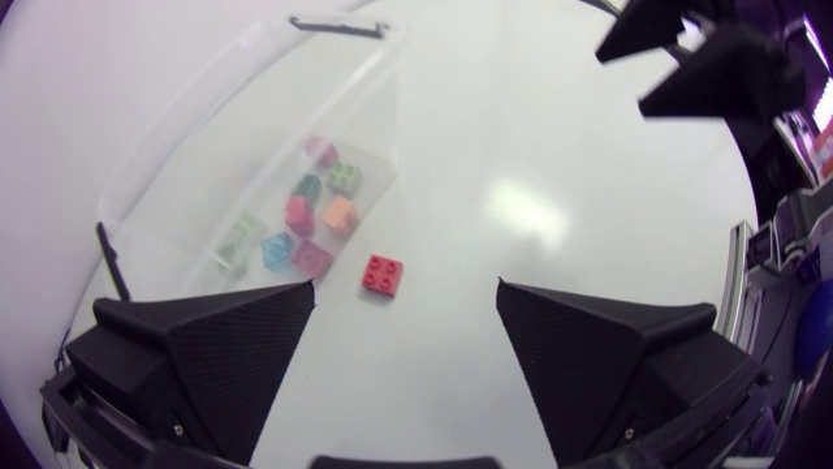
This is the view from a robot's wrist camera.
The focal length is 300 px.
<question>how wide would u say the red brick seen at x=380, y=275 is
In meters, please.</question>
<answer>0.034 m</answer>
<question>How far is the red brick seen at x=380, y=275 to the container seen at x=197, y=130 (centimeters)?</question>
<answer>23.0 cm</answer>
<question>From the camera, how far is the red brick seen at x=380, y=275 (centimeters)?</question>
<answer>27.2 cm</answer>
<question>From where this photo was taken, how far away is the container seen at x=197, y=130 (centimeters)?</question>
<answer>22.7 cm</answer>
